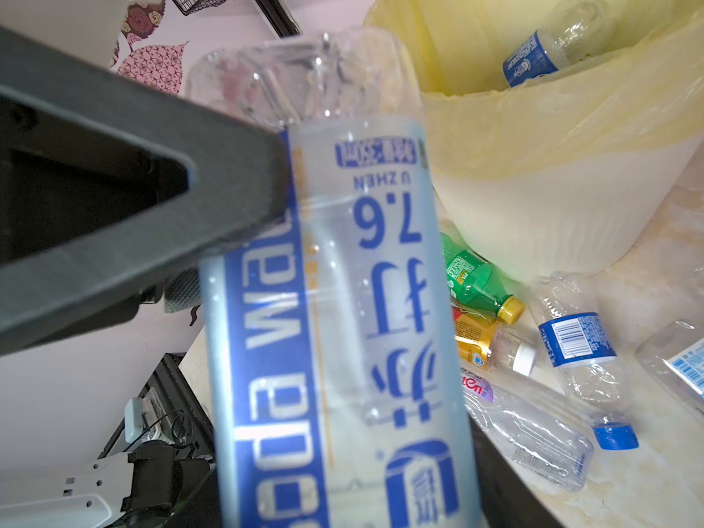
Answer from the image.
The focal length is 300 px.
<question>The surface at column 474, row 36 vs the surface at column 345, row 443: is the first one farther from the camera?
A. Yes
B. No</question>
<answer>A</answer>
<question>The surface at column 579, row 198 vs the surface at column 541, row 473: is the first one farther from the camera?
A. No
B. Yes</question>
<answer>A</answer>
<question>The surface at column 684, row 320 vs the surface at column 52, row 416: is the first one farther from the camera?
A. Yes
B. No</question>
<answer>B</answer>
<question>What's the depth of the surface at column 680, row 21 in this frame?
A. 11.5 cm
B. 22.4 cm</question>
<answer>A</answer>
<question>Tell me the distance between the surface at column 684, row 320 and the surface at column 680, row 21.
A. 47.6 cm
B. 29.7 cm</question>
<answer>B</answer>
